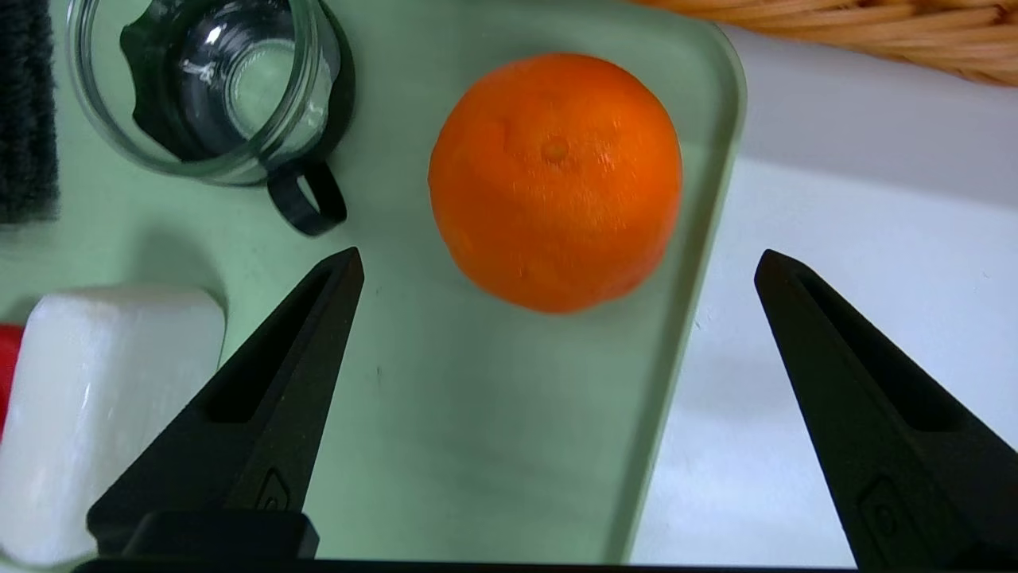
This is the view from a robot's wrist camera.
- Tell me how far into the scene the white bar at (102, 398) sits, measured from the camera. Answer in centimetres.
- ~15.7 centimetres
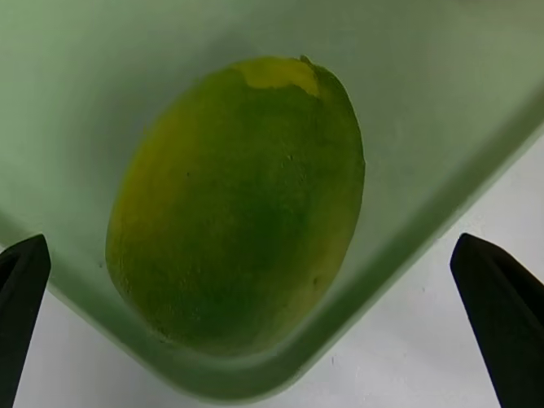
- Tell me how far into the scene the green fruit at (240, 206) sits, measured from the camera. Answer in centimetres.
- ~11.8 centimetres
